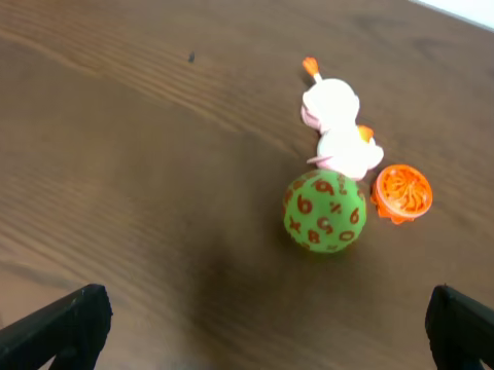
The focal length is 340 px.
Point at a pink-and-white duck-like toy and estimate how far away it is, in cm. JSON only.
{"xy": [350, 154], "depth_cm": 28.5}
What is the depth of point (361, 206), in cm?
24.4
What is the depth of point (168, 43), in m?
0.377
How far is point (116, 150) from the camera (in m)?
0.304
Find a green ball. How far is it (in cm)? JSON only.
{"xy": [323, 199], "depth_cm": 23.6}
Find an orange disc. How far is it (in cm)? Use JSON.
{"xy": [400, 189], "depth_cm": 29.8}
